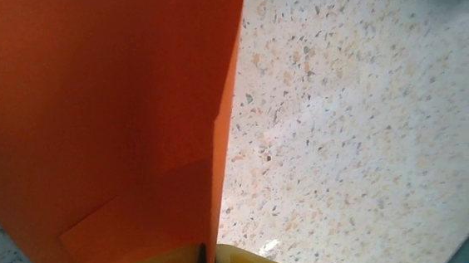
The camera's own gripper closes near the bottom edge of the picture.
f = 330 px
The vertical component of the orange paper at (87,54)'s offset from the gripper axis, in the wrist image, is 55 millimetres up.
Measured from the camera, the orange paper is 83 millimetres away.
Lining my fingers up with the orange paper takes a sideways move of 31 millimetres left.
